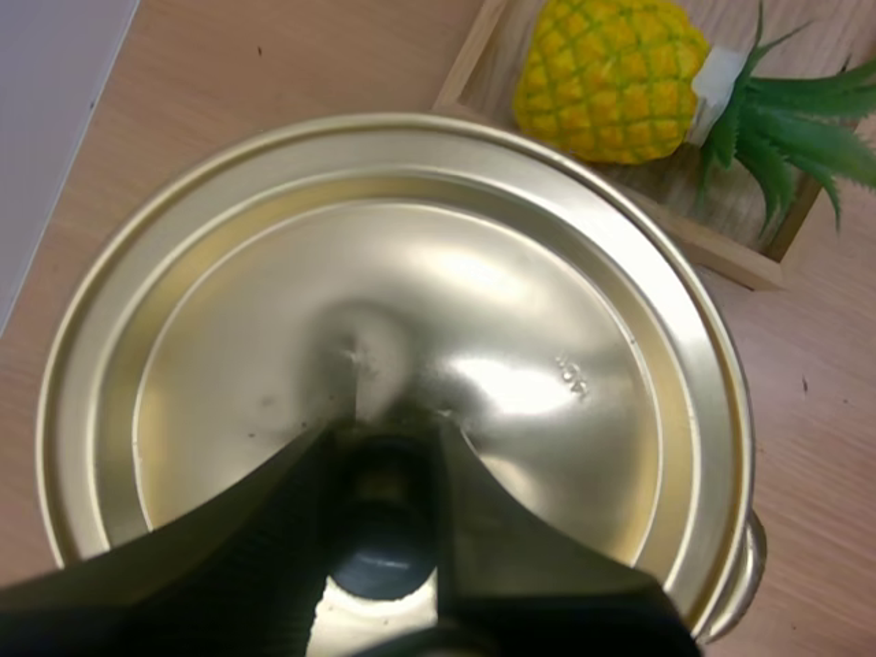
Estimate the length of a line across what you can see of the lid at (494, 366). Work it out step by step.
Physical size ≈ 16.4 cm
Edges: (65, 319), (745, 394)
Size in the image = sqrt((745 - 65)^2 + (394 - 319)^2) = 684 px
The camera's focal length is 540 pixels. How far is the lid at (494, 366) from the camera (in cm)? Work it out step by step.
Distance = focal length * physical size / size in the image = 540 * 16.4 / 684 = 12.9 cm
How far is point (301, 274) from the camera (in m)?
0.134
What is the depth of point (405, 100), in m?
0.237
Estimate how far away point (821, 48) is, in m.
0.219
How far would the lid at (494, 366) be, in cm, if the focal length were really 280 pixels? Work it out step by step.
Distance = focal length * physical size / size in the image = 280 * 16.4 / 684 = 6.7 cm
